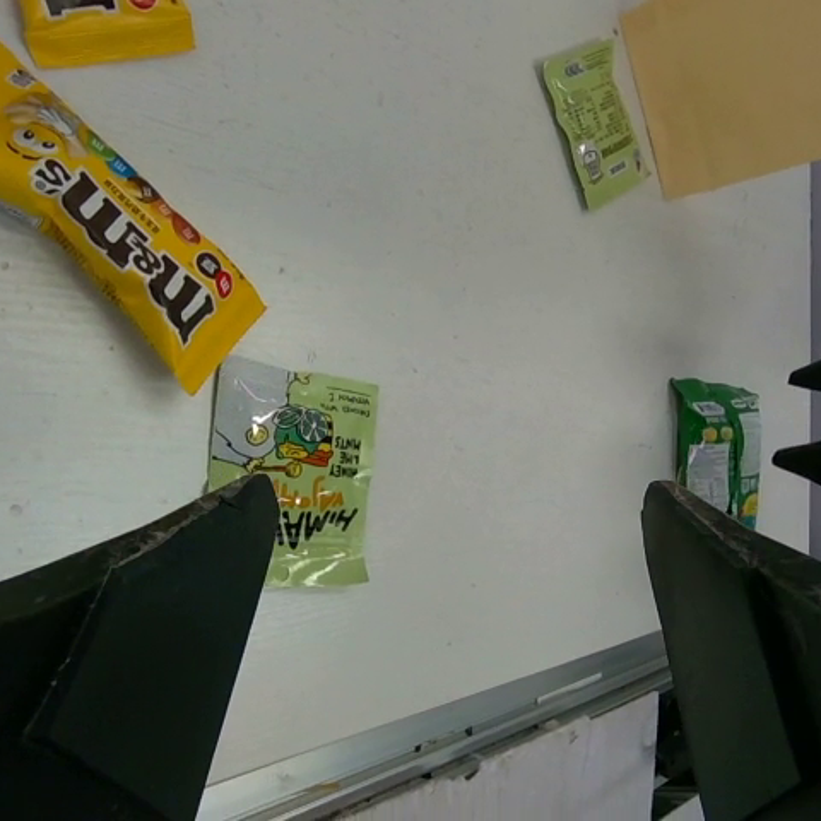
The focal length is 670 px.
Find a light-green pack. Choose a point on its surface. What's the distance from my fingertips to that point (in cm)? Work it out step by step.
Where the fingertips would meet: pixel (455, 492), depth ≈ 14.9 cm
Light-green pack: pixel (578, 77), depth ≈ 47.9 cm
Ahead = object depth - fingertip depth = 47.9 - 14.9 = 33.0 cm
Right of the fingertips ≈ 7.7 cm
Down from the fingertips ≈ -26.0 cm
Distance = √(ahead² + right² + down²) = √(33.0² + 7.7² + (-26.0)²) = 42.7 cm
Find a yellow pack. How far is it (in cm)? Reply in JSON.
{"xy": [19, 146], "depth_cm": 23.8}
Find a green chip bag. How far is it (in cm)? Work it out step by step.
Location: (300, 428)
Edge pixels: (284, 585), (297, 373)
Apparent span = √((297 - 284)² + (585 - 373)²) = 212 px
Actual span ≈ 10.5 cm
Distance from the camera = focal length × actual span / apparent span = 670 × 10.5 / 212 = 33.2 cm
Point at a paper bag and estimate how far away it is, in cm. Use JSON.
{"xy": [753, 86], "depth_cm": 47.5}
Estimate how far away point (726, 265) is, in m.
0.642
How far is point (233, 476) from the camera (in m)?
0.311
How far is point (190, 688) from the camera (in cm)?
10.8
